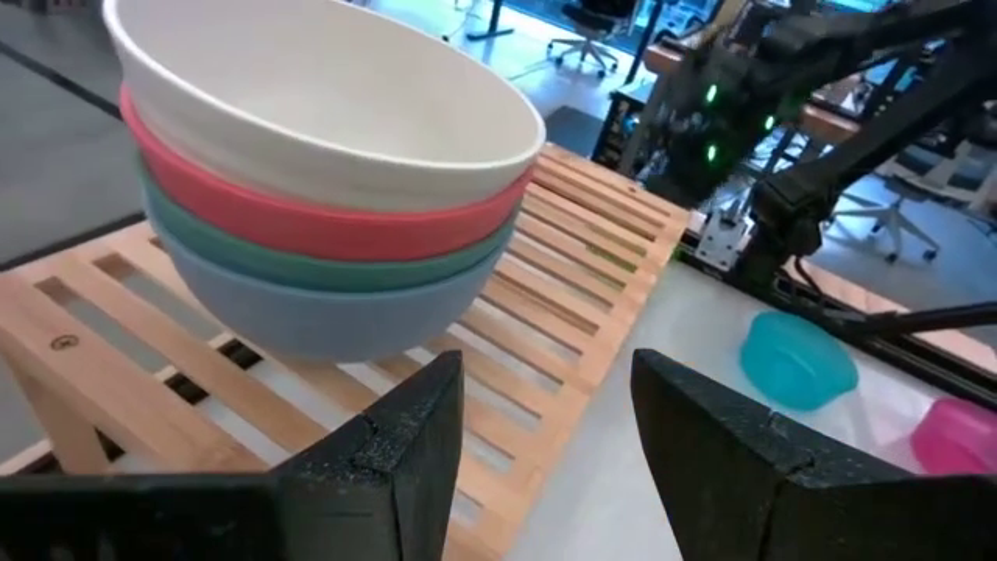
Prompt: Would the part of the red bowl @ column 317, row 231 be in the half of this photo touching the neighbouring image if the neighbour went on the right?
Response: no

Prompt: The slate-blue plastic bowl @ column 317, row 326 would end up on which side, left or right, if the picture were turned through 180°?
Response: right

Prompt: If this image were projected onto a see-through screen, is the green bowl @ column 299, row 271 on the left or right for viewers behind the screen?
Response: right

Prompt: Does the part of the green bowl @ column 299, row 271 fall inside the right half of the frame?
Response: no

